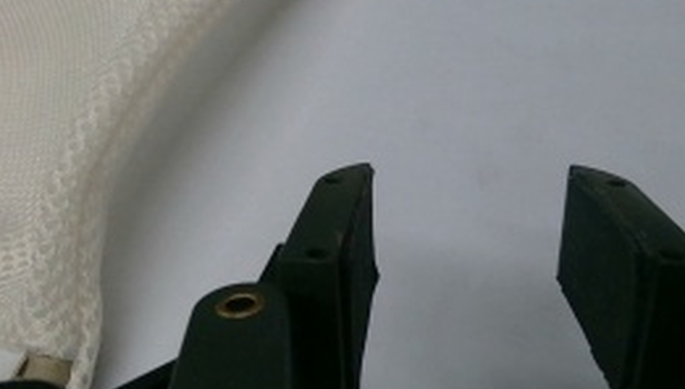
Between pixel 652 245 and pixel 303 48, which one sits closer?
pixel 652 245

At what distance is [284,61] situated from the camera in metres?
0.228

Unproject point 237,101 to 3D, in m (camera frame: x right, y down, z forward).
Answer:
(-0.038, -0.035, 0.220)

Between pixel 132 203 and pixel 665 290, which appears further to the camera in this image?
pixel 132 203

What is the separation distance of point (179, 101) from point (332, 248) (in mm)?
169

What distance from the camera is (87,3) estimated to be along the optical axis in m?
0.263

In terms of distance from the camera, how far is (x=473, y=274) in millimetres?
145

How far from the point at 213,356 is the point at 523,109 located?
0.142m

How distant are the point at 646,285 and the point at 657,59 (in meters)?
0.137

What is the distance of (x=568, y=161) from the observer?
0.159 meters

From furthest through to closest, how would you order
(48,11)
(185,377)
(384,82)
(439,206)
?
(48,11), (384,82), (439,206), (185,377)

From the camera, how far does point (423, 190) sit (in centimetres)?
16.8

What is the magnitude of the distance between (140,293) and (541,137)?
0.415 ft

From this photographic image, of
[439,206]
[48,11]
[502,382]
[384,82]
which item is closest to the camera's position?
[502,382]

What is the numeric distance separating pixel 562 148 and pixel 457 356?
0.071 metres

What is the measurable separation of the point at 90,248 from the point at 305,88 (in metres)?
0.091

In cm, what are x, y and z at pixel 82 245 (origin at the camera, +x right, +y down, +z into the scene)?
(-7.0, 1.4, 16.6)

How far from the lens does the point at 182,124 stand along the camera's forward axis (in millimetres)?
220

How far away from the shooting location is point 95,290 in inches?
6.39

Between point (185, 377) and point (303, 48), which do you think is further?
point (303, 48)

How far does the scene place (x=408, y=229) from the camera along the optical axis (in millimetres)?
160

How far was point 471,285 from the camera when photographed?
14.4 centimetres

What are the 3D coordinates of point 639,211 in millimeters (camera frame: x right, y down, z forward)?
(43, 2, 78)
